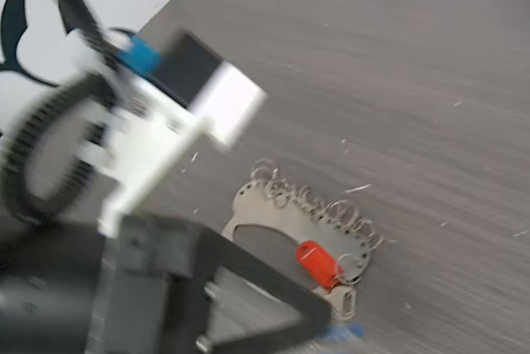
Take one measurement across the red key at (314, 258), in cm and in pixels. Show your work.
Physical span ≈ 4.7 cm
Endpoints: (301, 243), (338, 285)
Span in pixels = √((338 - 301)² + (285 - 243)²) = 56 px
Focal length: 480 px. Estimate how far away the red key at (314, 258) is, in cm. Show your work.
Distance from the camera = focal length × physical span / span in pixels = 480 × 4.7 / 56 = 40.3 cm
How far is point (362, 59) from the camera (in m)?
0.522
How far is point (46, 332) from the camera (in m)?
0.180
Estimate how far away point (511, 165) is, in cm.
39.9
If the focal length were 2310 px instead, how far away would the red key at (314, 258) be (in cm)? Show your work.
Distance from the camera = focal length × physical span / span in pixels = 2310 × 4.7 / 56 = 193.9 cm
